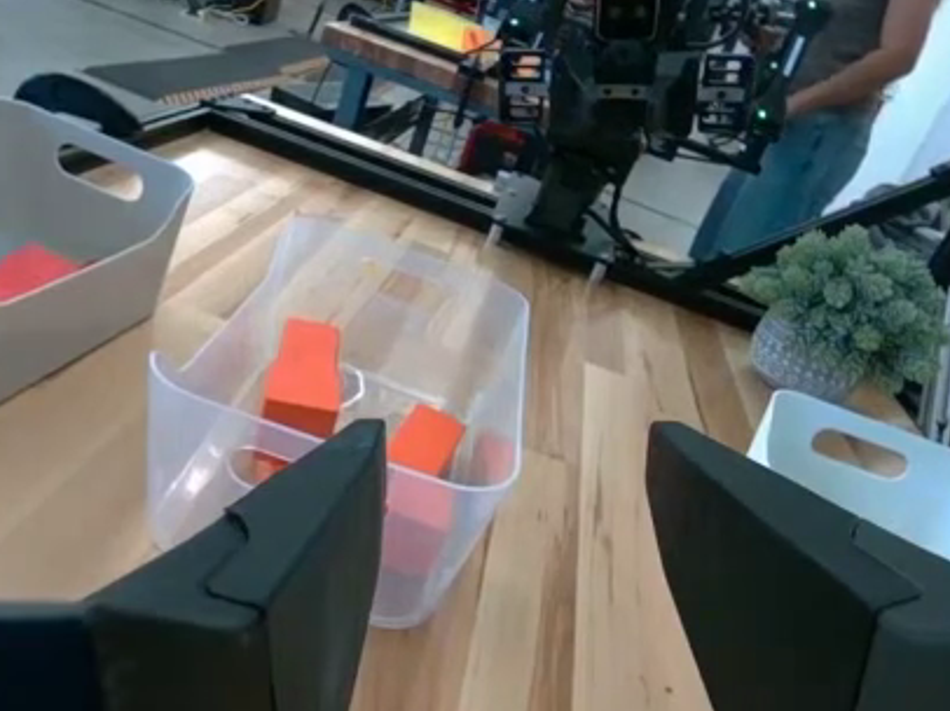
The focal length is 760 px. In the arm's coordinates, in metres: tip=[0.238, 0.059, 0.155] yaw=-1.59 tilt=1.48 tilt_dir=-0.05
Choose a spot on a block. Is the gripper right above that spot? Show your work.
Block: at (31, 265)
Going straight down, the gripper lands: below the image
Gap right in the image ~ -0.191 m
Gap up in the image ~ 0.252 m
Image right, in the arm's axes = (cos(yaw), sin(yaw)) = (cos(-1.59), sin(-1.59)) = (-0.019, -1.000)
Image up, in the arm's axes = (-sin(yaw), cos(yaw)) = (1.000, -0.019)
Move = gap right * image right + gap up * image up = -0.191 * (-0.019, -1.000) + 0.252 * (1.000, -0.019) = (0.256, 0.186) m
Goal = tip + move = (0.238, 0.059) + (0.256, 0.186) = (0.494, 0.245) m
Distance to move = sqrt(0.256**2 + 0.186**2) = 0.316 m
Lined up (within 0.02 m)? 0.316 >= 0.02, so no
